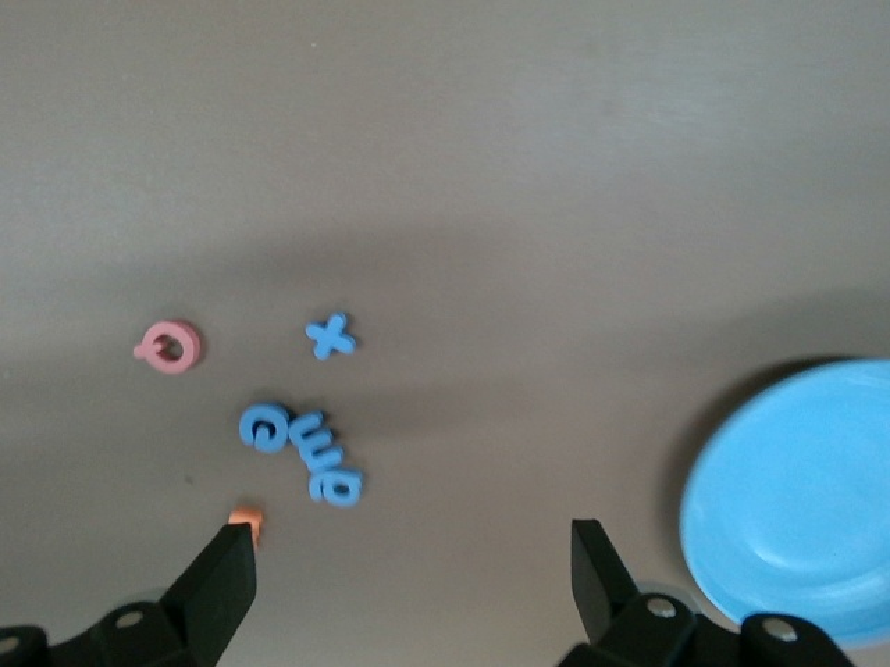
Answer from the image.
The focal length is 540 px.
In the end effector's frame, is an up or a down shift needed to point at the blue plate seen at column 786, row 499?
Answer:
Down.
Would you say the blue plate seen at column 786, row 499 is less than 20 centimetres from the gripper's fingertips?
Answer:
No.
